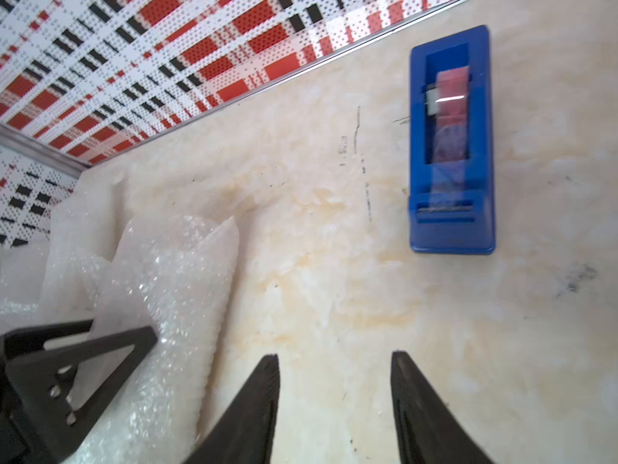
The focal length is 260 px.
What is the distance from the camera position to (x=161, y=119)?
0.583 meters

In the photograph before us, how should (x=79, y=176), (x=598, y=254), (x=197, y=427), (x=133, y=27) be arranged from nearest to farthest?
(x=598, y=254), (x=197, y=427), (x=133, y=27), (x=79, y=176)

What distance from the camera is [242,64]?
452 mm

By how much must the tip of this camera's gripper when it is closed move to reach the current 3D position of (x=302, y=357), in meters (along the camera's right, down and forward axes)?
(-0.014, 0.056, 0.141)

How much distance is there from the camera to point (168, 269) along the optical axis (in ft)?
0.836

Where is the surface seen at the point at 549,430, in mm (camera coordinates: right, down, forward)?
(142, 109, 142)

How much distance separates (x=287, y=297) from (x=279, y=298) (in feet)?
0.033

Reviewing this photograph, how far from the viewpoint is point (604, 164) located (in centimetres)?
16.7

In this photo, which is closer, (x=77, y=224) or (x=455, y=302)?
(x=455, y=302)

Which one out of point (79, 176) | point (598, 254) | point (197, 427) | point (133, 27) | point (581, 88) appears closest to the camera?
point (598, 254)

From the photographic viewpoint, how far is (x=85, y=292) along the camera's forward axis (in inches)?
15.29

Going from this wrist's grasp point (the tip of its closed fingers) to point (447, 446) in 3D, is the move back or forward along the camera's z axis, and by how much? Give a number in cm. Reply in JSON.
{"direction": "back", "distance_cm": 3.9}

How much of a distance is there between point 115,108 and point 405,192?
62.4cm

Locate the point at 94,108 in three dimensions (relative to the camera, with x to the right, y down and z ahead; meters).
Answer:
(-0.440, -0.239, 0.574)

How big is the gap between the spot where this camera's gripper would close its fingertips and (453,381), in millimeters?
130

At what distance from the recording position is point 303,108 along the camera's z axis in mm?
366

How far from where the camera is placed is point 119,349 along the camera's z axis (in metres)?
0.221

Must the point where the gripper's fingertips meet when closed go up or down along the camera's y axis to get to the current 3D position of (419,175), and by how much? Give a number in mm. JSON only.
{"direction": "up", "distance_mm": 88}

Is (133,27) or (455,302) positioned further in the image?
(133,27)

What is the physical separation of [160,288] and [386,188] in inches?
9.08

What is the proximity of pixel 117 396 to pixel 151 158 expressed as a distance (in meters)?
0.441

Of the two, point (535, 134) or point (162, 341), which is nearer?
point (535, 134)

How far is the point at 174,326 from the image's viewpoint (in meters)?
0.244

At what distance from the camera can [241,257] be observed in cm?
32.1

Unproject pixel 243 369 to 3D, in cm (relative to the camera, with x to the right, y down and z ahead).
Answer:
(-6.3, 12.6, 26.4)

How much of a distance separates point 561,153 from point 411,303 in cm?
15.9

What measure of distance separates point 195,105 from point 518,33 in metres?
0.533
